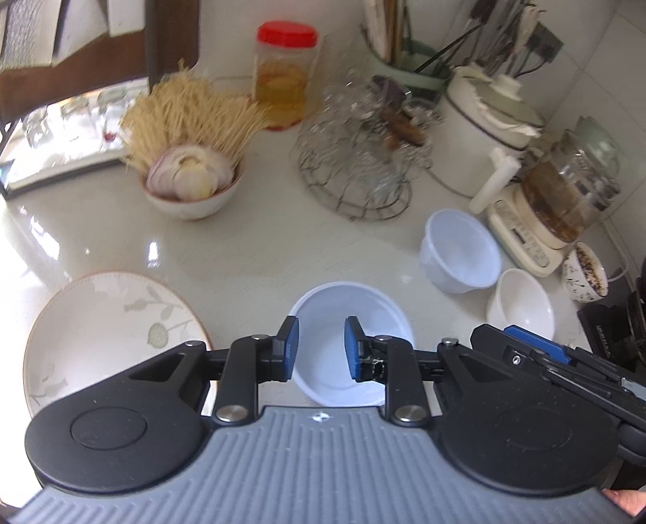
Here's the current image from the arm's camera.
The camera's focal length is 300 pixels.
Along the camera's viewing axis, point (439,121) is 0.356 metres out.
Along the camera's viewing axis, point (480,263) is 0.384 metres out.
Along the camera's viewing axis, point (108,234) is 0.294 metres out.
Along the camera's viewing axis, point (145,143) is 0.259 metres out.
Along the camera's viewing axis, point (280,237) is 0.352 metres out.
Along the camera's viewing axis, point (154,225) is 0.318 metres out.
